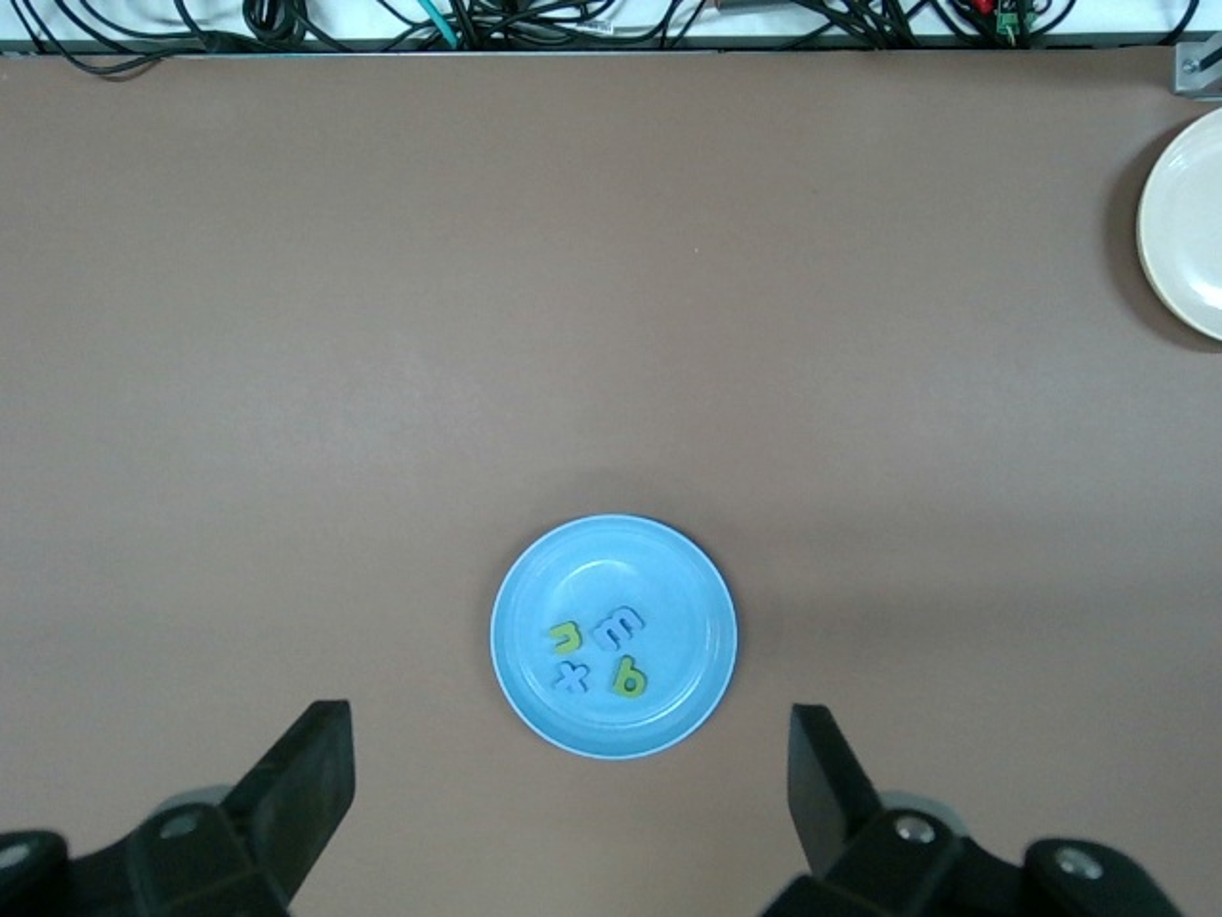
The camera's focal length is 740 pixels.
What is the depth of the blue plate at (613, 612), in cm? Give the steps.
Actual span ≈ 19.9 cm
Edge pixels: (491, 637), (736, 637)
Apparent span = 736 - 491 = 245 px
Depth = focal length * actual span / apparent span = 740 * 19.9 / 245 = 60.1 cm
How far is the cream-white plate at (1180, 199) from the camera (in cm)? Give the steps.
Actual span ≈ 15.1 cm
Edge pixels: (1179, 134), (1179, 318)
Apparent span = 318 - 134 = 184 px
Depth = focal length * actual span / apparent span = 740 * 15.1 / 184 = 60.7 cm
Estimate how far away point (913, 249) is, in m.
0.623
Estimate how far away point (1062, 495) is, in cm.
62.2
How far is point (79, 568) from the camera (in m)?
0.626
